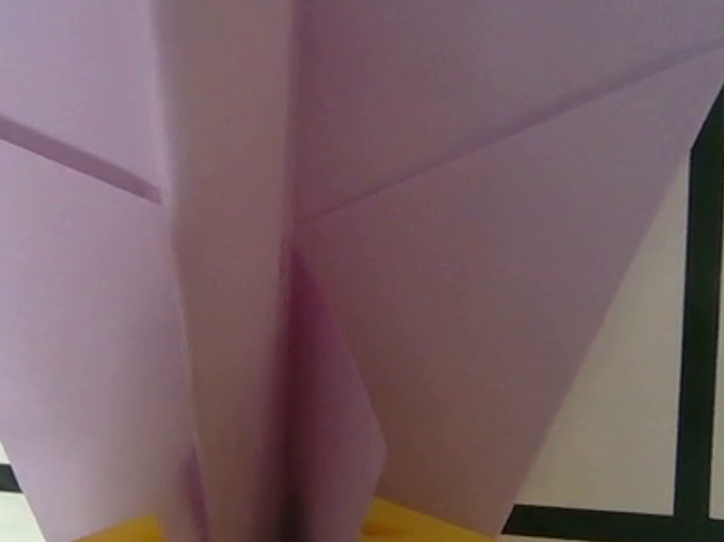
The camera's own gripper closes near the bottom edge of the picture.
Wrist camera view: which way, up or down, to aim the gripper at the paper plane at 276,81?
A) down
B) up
B) up
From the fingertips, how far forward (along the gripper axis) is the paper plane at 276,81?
0.021 m.
